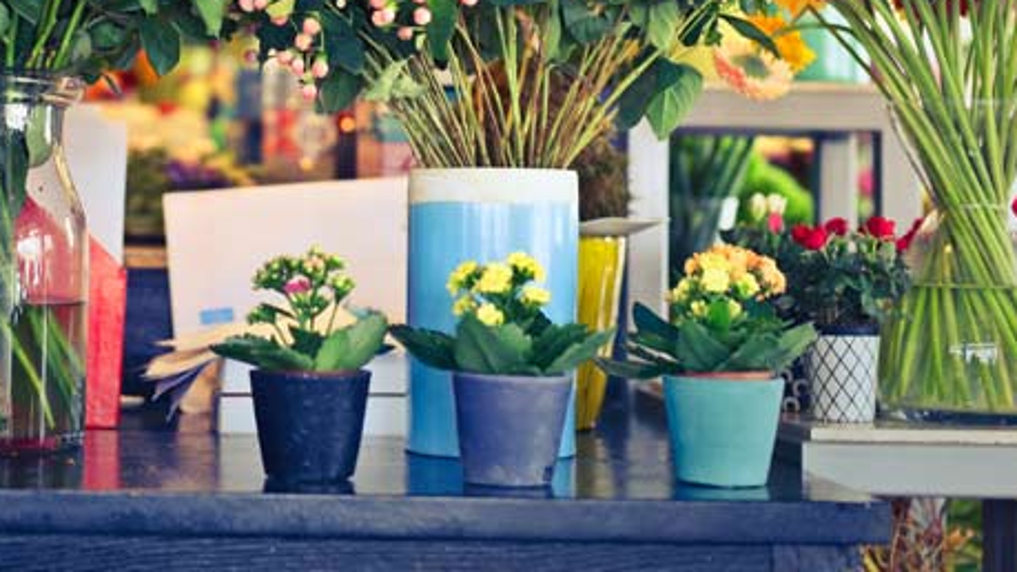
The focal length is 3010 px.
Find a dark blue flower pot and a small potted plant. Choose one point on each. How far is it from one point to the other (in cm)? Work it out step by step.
Dark blue flower pot: at (309, 424), depth ≈ 195.4 cm
Small potted plant: at (309, 369), depth ≈ 196.6 cm
Gap across the image ≈ 3.5 cm
Depth gap = 196.6 − 195.4 = 1.2 cm
Total distance = √(gap across the image² + depth gap²) = √(3.5² + 1.2²) = 3.7 cm
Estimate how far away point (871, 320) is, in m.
2.256
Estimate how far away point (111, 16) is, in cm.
213.9
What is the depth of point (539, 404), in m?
1.944
